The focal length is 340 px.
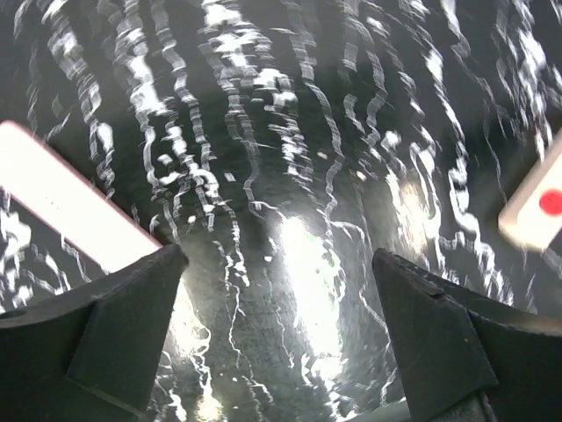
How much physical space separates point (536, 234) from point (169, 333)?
406 millimetres

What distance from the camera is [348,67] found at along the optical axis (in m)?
0.379

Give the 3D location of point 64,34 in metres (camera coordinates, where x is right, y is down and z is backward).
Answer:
(-0.223, -0.184, -0.347)

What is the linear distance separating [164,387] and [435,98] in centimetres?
43.4

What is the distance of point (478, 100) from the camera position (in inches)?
15.57

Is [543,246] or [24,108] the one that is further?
[543,246]

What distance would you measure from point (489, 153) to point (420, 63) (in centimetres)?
13.2

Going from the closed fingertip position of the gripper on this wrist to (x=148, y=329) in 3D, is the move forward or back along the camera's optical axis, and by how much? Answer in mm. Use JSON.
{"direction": "back", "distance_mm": 35}

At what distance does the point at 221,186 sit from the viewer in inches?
14.26

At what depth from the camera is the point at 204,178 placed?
0.360 metres

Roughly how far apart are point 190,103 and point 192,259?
165mm

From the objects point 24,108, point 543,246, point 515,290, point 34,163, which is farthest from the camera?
point 515,290

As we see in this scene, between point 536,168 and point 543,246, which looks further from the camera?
point 536,168

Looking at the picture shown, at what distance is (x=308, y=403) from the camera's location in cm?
36.9

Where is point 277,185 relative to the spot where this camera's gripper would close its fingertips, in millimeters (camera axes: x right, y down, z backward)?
(-3, -51, -220)

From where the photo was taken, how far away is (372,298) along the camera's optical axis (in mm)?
378

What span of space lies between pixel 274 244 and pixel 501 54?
34.8 cm

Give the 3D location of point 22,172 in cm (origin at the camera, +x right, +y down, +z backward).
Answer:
(-22.9, -3.7, -29.8)

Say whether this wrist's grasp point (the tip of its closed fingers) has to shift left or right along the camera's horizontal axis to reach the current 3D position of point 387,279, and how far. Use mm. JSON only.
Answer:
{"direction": "right", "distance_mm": 43}

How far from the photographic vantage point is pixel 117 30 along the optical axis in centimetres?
35.3

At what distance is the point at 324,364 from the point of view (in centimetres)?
37.2

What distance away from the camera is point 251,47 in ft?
1.207

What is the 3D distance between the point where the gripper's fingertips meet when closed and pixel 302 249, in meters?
0.223

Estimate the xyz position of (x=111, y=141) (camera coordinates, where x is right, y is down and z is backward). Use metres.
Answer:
(-0.176, -0.074, -0.351)

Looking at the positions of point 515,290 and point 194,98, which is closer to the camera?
point 194,98

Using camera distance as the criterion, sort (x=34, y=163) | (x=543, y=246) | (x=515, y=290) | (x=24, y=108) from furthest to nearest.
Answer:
1. (x=515, y=290)
2. (x=543, y=246)
3. (x=24, y=108)
4. (x=34, y=163)

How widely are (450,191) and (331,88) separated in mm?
178
